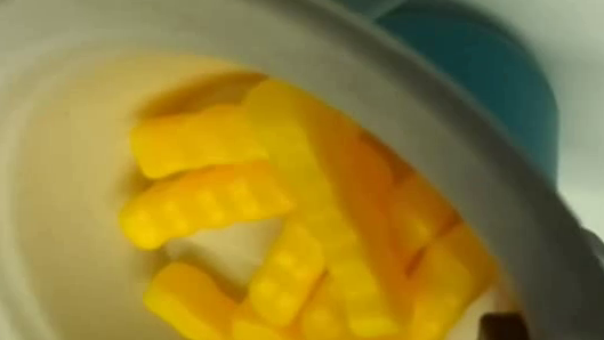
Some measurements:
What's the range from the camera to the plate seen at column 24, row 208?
204 mm.
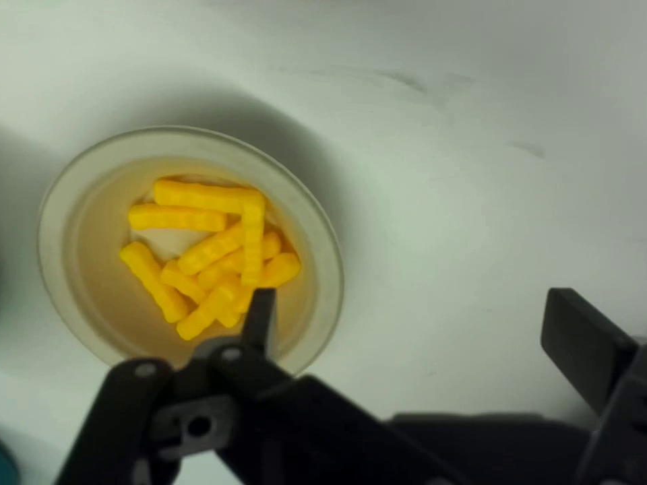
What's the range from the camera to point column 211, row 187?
254 mm.
